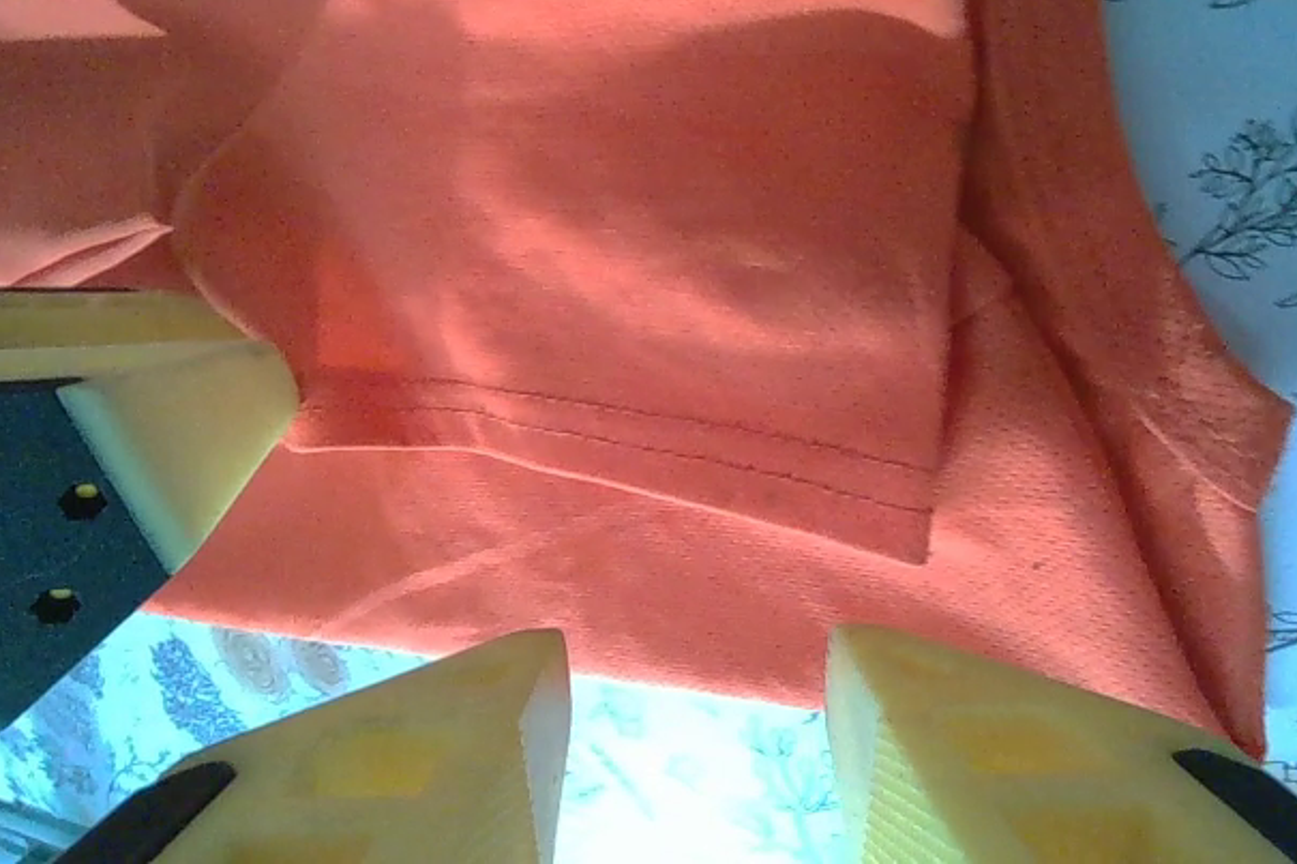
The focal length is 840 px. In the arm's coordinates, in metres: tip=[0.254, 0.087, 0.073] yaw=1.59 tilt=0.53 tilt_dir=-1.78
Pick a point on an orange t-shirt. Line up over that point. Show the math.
Orange t-shirt: pixel (665, 189)
Going straight down, the gripper lands at: (833, 499)
Gap right in the image ≈ -0.031 m
Gap up in the image ≈ 0.045 m
Image right, in the arm's axes = (cos(yaw), sin(yaw)) = (cos(1.59), sin(1.59)) = (-0.019, 1.000)
Image up, in the arm's axes = (-sin(yaw), cos(yaw)) = (-1.000, -0.019)
Move = gap right × image right + gap up × image up = -0.031 × (-0.019, 1.000) + 0.045 × (-1.000, -0.019) = (-0.044, -0.032) m
Goal = tip + move = (0.254, 0.087) + (-0.044, -0.032) = (0.210, 0.055) m
Distance to move = √((-0.044)² + (-0.032)²) = 0.054 m
Lined up to begin with (within 0.02 m)? 0.054 ≥ 0.02, so no
